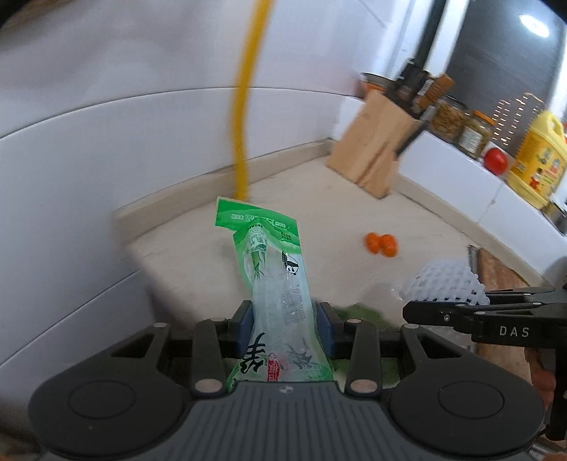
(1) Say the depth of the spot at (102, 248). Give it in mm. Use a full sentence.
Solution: In this image, the depth of the spot at (102, 248) is roughly 272 millimeters.
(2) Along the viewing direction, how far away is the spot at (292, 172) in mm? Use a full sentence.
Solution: The camera depth at the spot at (292, 172) is 529 millimeters.
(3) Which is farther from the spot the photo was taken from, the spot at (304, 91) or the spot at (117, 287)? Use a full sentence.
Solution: Of the pair the spot at (304, 91) and the spot at (117, 287), the one farther out is the spot at (304, 91).
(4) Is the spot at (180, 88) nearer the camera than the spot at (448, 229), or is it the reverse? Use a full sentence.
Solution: For the spot at (180, 88) versus the spot at (448, 229), closer to the camera is the spot at (180, 88).
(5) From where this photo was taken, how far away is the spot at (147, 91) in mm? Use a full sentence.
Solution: From the lens, the spot at (147, 91) is about 212 millimeters away.
